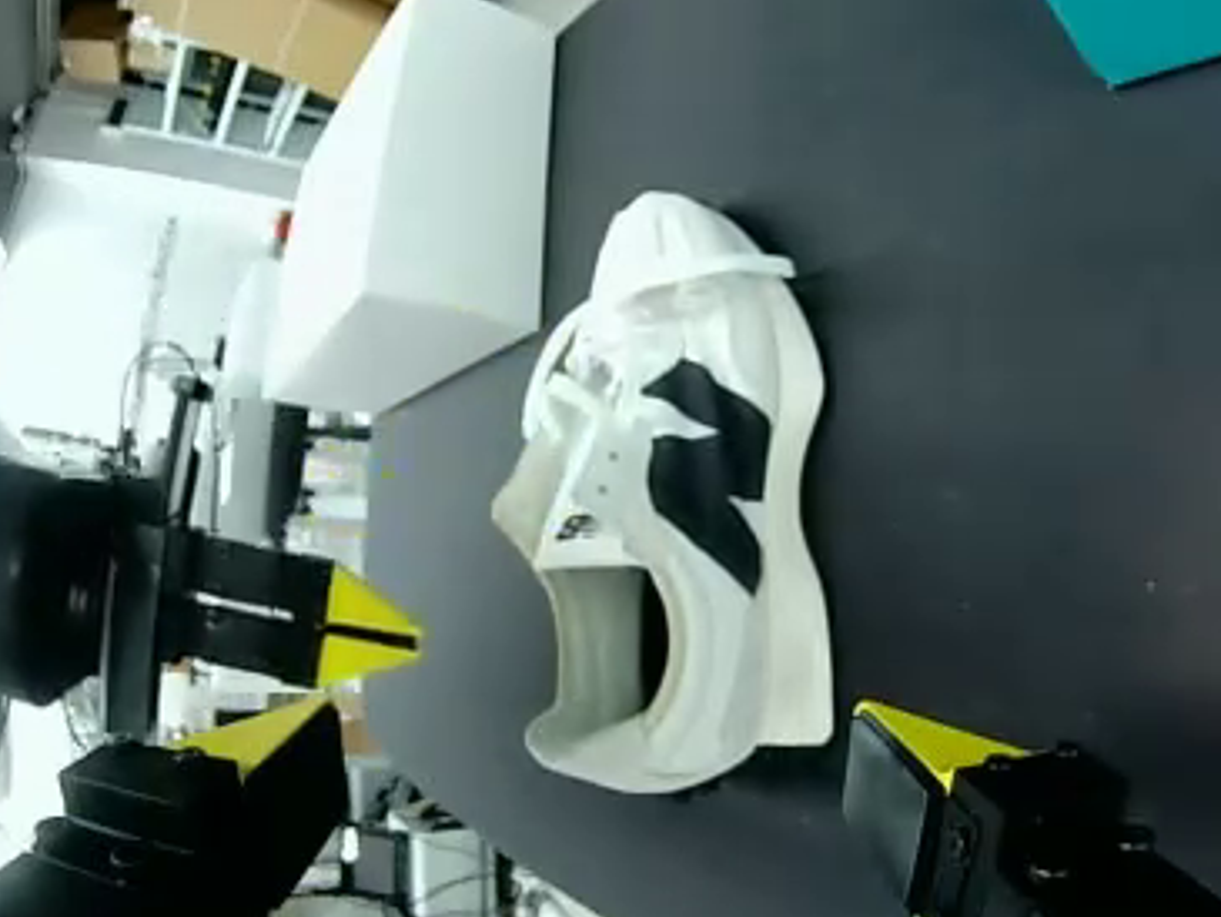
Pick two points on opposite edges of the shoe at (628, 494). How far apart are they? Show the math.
Actual span ≈ 12.9 cm
Edges: (496, 498), (797, 489)
Span in the image = √((797 − 496)² + (498 − 489)²) = 301 px
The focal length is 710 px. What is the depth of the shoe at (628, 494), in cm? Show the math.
Depth = focal length × actual span ÷ span in the image = 710 × 12.9 ÷ 301 = 30.4 cm
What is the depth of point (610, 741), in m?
0.258
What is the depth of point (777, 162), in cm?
34.1
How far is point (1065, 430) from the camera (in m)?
0.214
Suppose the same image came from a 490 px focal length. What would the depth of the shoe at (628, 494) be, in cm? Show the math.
Depth = focal length × actual span ÷ span in the image = 490 × 12.9 ÷ 301 = 21.0 cm
